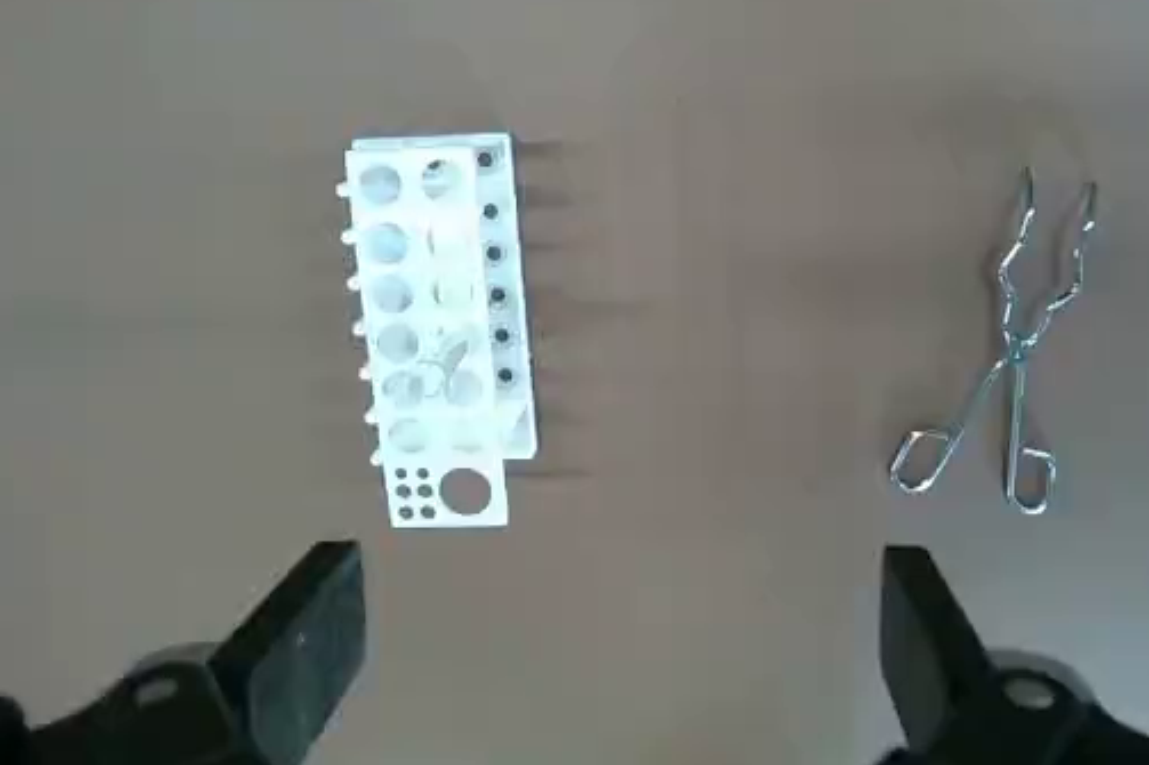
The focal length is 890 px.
- Length of the white test tube rack, in centimetres? Leave out the unit.
= 22.7
- How far does the white test tube rack lie from the point of view of this shot, in centimetres? Leave out the unit.
= 49.4
